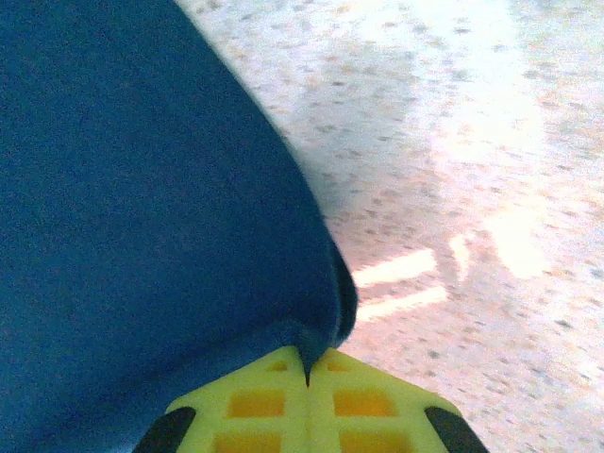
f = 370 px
Give me the range from the camera to the spot at (211, 388).
=> 2.7 inches
Depth estimate for the speckled bench seen at (453, 169), please.
=> 5.0 inches
what depth is the shirt seen at (142, 207) at
=> 5.8 inches
What is the range offset of the spot at (500, 333) behind the spot at (286, 69)?
=> 0.9 inches
Measure the spot at (61, 91) to the spot at (37, 58), straight line.
=> 0.5 inches
